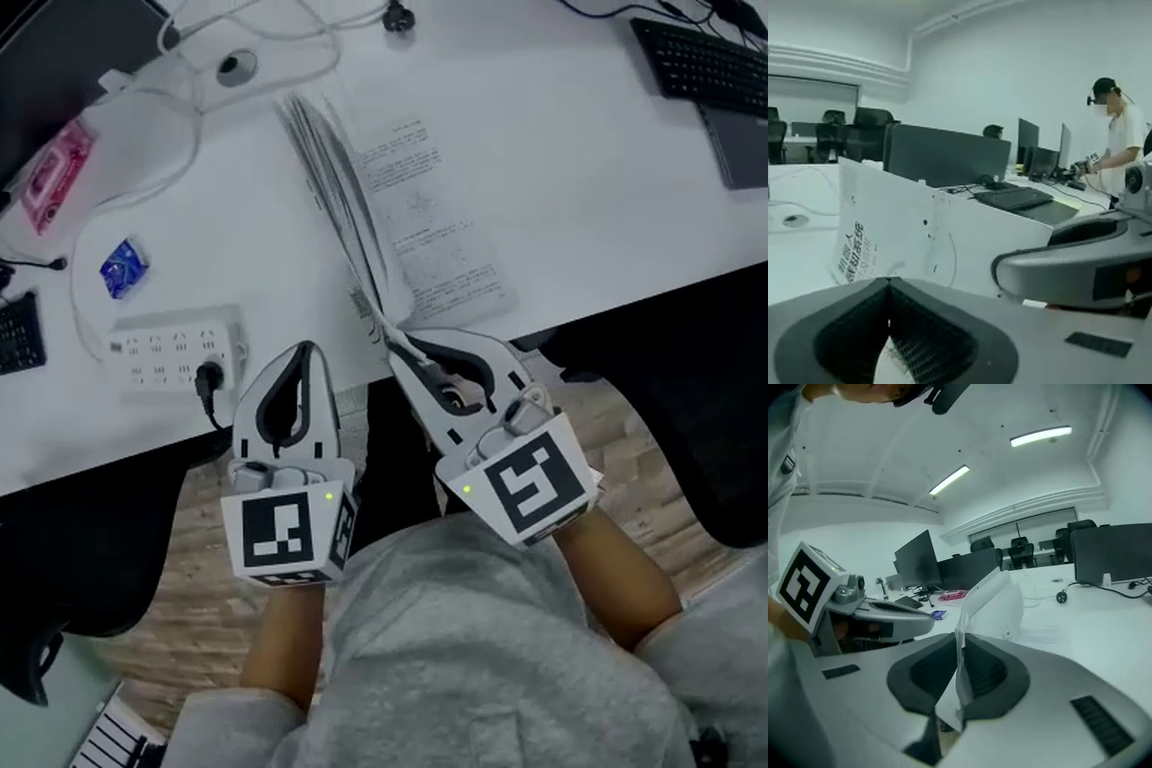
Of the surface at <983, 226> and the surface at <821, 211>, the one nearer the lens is the surface at <983, 226>.
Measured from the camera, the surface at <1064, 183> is 1.74 m away.
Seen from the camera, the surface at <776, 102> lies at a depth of 2.22 m.
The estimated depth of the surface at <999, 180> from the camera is 1.22 m.
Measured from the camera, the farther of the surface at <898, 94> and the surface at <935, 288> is the surface at <898, 94>.
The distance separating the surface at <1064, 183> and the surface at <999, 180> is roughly 0.84 m.
